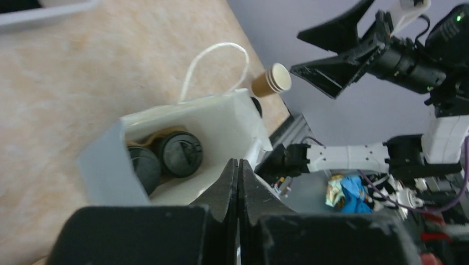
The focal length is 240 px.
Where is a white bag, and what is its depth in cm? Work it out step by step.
Position in the image: (219, 117)
Edge pixels: (84, 181), (264, 127)
Size in the image = sqrt((264 - 84)**2 + (181 - 127)**2) = 188 px
Physical size ~ 33.7 cm
Distance from the camera = focal length * physical size / size in the image = 240 * 33.7 / 188 = 43.0 cm
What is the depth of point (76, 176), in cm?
43.0
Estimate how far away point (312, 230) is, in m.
0.031
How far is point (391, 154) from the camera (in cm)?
57.0
